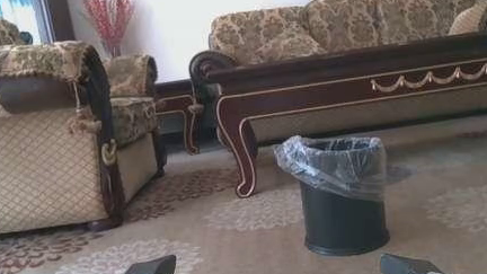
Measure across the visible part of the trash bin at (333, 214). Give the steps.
Actual size ~ 30.5 cm
Edges: (330, 140), (335, 254)
Apparent size = sqrt((335 - 330)**2 + (254 - 140)**2) = 114 px
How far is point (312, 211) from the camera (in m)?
1.14
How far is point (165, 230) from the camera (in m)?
1.53
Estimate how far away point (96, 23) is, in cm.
347.3
